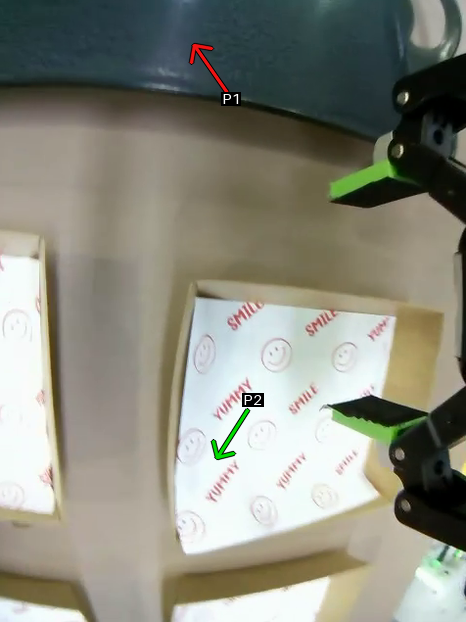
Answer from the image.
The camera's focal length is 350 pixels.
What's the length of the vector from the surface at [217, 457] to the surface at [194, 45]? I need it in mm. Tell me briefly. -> Estimated: 209 mm.
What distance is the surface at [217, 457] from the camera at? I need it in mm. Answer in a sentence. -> It's roughly 169 mm from the lens.
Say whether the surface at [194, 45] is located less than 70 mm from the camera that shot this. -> No
